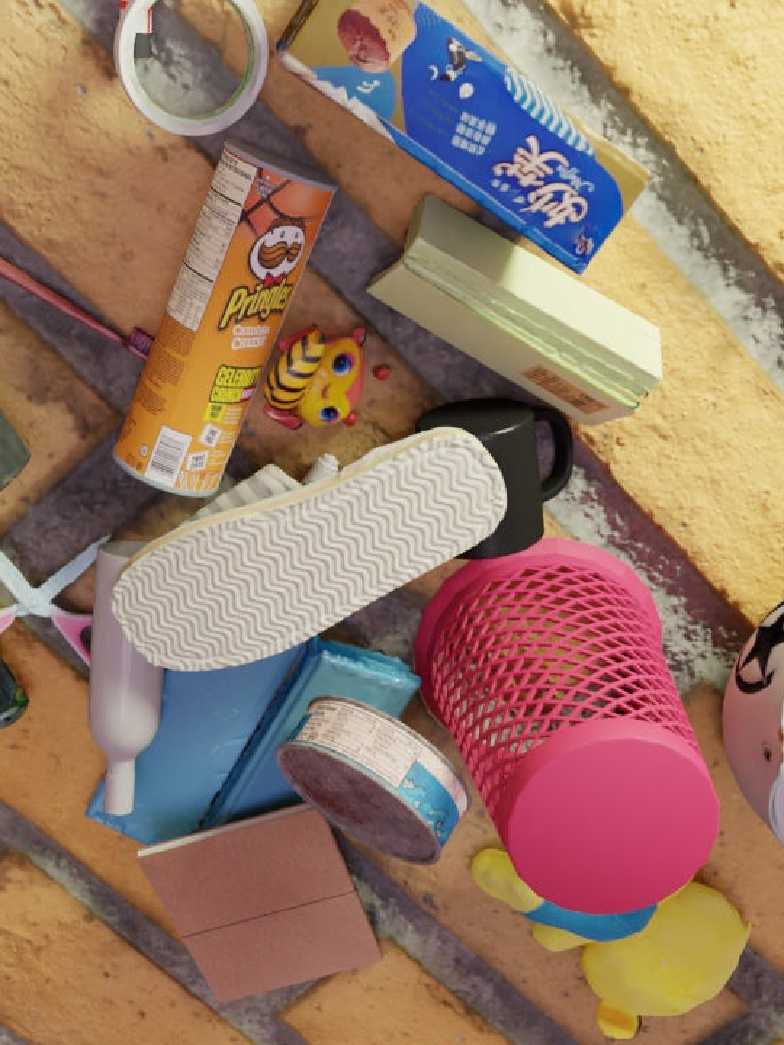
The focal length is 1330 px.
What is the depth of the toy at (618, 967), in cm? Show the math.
Edges: (479, 850), (636, 1036)
Actual size: about 18.9 cm
Size in pixels = sqrt((636 - 479)^2 + (1036 - 850)^2) = 243 px
Depth = focal length * actual size / size in pixels = 1330 * 18.9 / 243 = 103.4 cm
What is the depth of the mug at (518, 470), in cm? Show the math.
Edges: (494, 397), (494, 558)
Actual size: about 10.9 cm
Size in pixels = 558 - 397 = 161 px
Depth = focal length * actual size / size in pixels = 1330 * 10.9 / 161 = 90.0 cm
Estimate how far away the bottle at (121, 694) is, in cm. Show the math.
Edges: (127, 541), (125, 815)
Actual size: about 19.5 cm
Size in pixels = sqrt((127 - 125)^2 + (815 - 541)^2) = 274 px
Depth = focal length * actual size / size in pixels = 1330 * 19.5 / 274 = 94.7 cm
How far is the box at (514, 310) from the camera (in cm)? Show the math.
Edges: (406, 235), (655, 388)
Actual size: about 18.8 cm
Size in pixels = sqrt((655 - 406)^2 + (388 - 235)^2) = 292 px
Depth = focal length * actual size / size in pixels = 1330 * 18.8 / 292 = 85.6 cm
